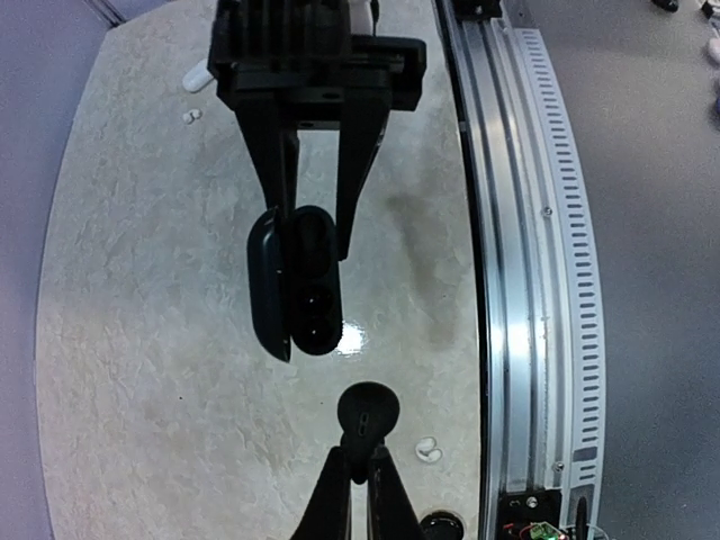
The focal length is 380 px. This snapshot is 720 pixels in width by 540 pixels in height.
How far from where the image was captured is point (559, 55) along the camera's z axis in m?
0.417

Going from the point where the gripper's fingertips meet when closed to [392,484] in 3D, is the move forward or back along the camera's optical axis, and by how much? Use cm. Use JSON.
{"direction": "back", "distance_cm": 1.9}

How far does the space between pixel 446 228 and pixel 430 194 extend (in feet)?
0.144

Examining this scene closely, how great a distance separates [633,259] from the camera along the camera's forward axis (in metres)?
0.352

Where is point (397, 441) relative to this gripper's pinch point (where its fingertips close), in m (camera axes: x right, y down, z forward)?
(0.042, 0.130, 0.274)

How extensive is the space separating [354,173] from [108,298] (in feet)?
1.598

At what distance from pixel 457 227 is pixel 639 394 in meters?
0.279

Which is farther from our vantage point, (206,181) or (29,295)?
(29,295)

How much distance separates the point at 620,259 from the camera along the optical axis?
0.355 metres

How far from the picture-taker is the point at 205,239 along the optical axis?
18.11 inches

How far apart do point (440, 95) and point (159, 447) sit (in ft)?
1.892

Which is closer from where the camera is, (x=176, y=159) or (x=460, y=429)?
(x=460, y=429)

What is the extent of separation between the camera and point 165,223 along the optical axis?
47.9cm

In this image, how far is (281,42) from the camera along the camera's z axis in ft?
0.266

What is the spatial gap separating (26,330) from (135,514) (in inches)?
14.78

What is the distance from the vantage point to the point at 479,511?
1.097 ft

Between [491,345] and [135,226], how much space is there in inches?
19.40

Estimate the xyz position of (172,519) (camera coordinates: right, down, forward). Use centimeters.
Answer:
(-24.6, 34.0, 39.3)

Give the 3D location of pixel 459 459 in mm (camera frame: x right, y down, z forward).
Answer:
(105, 200, 351)

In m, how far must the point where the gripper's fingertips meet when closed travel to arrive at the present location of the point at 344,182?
0.114

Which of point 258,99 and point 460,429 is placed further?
point 460,429

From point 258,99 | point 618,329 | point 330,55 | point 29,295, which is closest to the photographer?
point 330,55

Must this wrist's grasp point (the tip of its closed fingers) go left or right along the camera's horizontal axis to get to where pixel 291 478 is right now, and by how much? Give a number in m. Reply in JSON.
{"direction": "left", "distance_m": 0.073}

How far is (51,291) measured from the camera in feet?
1.675

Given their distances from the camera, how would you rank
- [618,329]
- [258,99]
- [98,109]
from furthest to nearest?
[98,109] > [618,329] > [258,99]

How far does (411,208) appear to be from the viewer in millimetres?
415

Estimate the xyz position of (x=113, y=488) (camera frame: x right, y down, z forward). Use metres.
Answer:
(-0.359, 0.329, 0.418)
